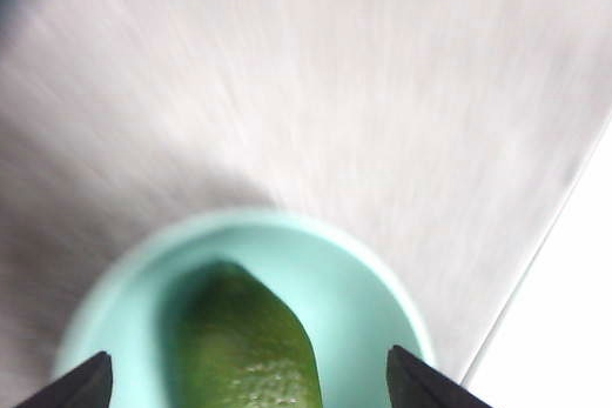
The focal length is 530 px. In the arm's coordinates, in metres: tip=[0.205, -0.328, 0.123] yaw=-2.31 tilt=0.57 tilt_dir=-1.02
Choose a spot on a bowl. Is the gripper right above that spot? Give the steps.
Bowl: at (361, 306)
Going straight down, the gripper lands at: (227, 356)
Gap right in the picture ~ 0.052 m
Gap up in the picture ~ 0.017 m
Picture right, in the arm's axes = (cos(yaw), sin(yaw)) = (cos(-2.31), sin(-2.31)) = (-0.674, -0.739)
Picture up, in the arm's axes = (-sin(yaw), cos(yaw)) = (0.739, -0.674)
Move = gap right * picture right + gap up * picture up = 0.052 * (-0.674, -0.739) + 0.017 * (0.739, -0.674) = (-0.022, -0.050) m
Target = tip + move = (0.205, -0.328) + (-0.022, -0.050) = (0.183, -0.378) m
Distance to move = sqrt((-0.022)**2 + (-0.050)**2) = 0.055 m
Lined up (within 0.02 m)? 0.055 >= 0.02, so no
